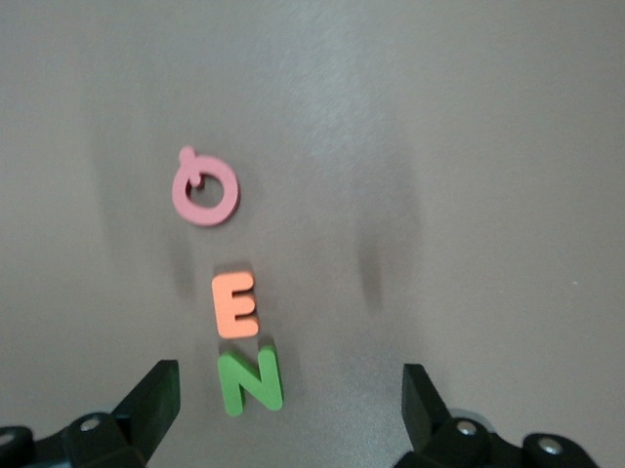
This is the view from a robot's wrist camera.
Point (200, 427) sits 0.201 m from the camera.
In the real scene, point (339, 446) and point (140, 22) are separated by 0.241 m, point to point.
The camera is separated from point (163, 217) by 0.194 m.
